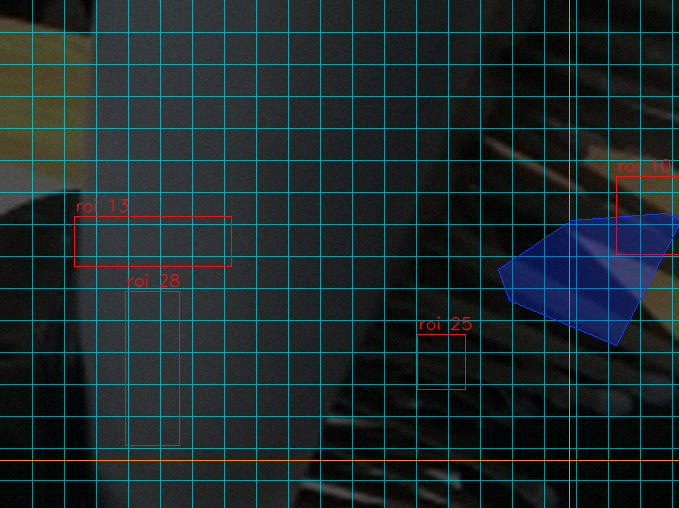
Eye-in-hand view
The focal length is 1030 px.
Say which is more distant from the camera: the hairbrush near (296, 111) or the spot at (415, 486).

The spot at (415, 486)

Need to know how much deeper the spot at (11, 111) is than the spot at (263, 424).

Around 40.1 cm

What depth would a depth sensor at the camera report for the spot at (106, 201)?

Around 6.5 cm

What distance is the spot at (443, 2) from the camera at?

Around 5.4 cm

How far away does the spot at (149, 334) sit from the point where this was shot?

Around 6.8 cm

